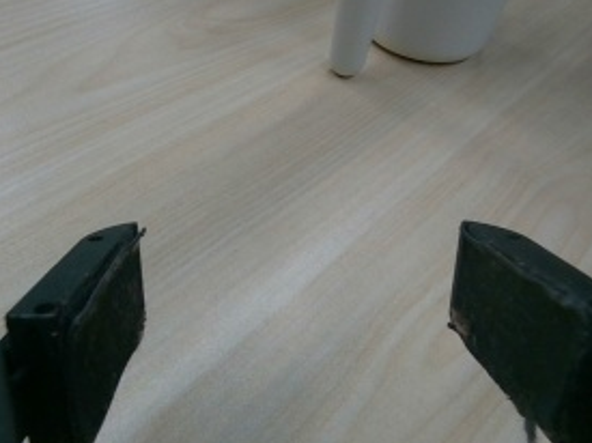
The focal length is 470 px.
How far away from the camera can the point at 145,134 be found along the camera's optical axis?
186 millimetres

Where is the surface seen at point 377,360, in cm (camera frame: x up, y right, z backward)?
(-4.1, 2.4, -14.1)

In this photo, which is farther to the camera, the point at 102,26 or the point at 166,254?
the point at 102,26

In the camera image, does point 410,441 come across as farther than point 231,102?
No

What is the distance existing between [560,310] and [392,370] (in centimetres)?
7.4

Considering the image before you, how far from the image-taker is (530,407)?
0.080 m

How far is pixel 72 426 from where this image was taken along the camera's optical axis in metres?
0.064

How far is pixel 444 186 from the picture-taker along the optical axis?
193 millimetres

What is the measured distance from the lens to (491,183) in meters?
0.198

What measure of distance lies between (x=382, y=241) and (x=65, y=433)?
0.125 meters

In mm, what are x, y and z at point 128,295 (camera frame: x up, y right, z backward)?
(-14, -31, -83)

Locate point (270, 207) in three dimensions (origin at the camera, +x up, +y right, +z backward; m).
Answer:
(0.005, -0.010, -0.172)

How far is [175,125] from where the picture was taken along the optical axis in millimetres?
192

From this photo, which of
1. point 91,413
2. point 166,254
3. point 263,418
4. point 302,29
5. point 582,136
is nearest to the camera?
point 91,413

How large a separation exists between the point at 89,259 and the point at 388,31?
0.670 feet

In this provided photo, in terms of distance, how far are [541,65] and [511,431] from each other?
21.0 cm

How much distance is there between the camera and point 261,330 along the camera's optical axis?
141 millimetres

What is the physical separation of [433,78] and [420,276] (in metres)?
0.125

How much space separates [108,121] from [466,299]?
154 millimetres

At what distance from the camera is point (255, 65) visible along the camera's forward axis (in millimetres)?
228

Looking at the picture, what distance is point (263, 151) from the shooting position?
0.623 feet

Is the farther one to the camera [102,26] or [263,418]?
[102,26]

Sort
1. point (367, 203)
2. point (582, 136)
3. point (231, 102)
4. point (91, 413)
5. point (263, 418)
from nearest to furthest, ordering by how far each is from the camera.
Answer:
point (91, 413) → point (263, 418) → point (367, 203) → point (231, 102) → point (582, 136)
